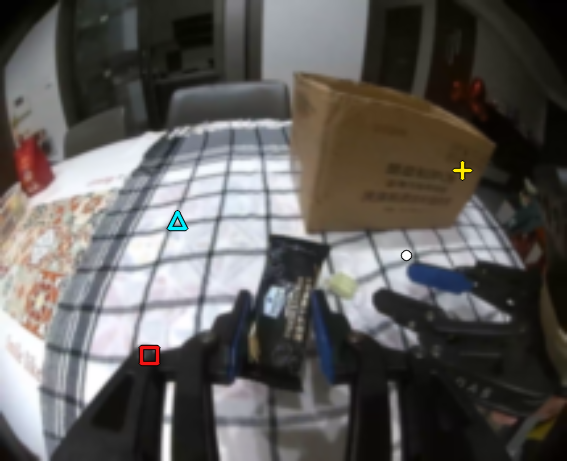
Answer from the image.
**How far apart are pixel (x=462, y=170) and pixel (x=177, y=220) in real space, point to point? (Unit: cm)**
34.1 cm

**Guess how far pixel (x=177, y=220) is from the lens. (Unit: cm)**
24.5 cm

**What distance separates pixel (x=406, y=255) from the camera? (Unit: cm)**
21.9 cm

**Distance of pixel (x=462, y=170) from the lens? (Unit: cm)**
17.0 cm

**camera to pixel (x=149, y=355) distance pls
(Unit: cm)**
6.2 cm

